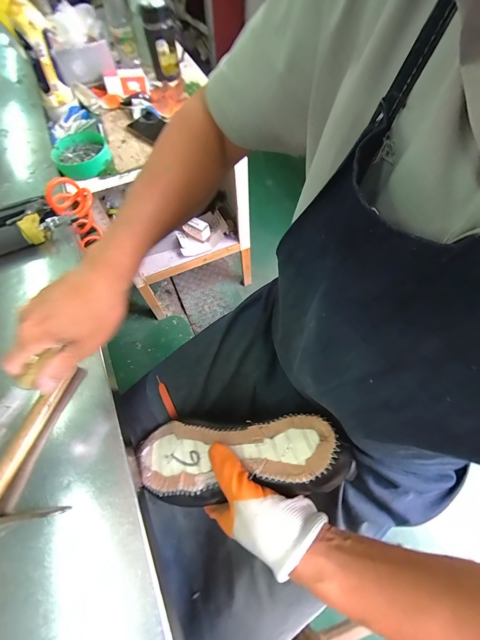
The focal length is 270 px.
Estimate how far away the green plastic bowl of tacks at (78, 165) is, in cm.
57.8
